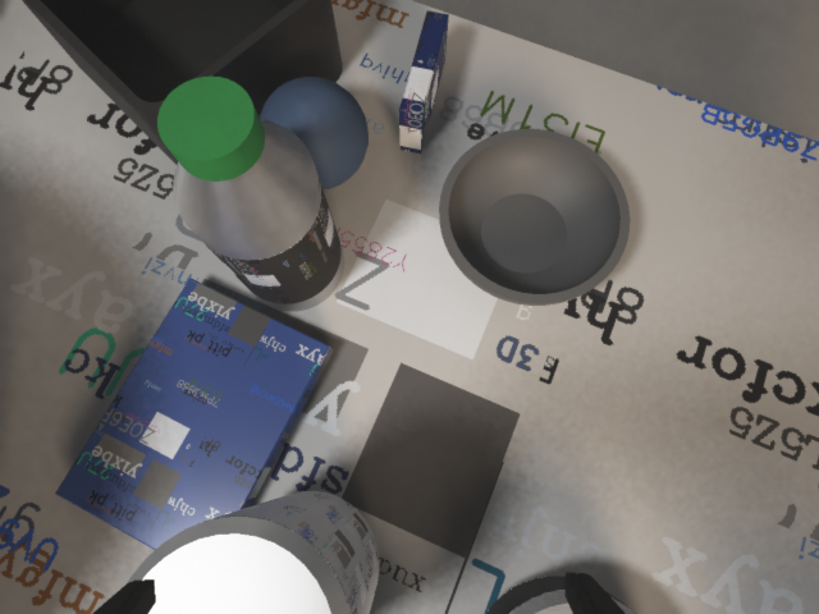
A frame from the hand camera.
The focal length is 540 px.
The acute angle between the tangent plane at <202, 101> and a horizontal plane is 0°.
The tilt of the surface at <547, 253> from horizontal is 0°.
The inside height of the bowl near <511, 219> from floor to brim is 26mm.
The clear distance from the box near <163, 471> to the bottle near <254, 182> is 6mm.
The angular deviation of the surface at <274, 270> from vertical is 0°.
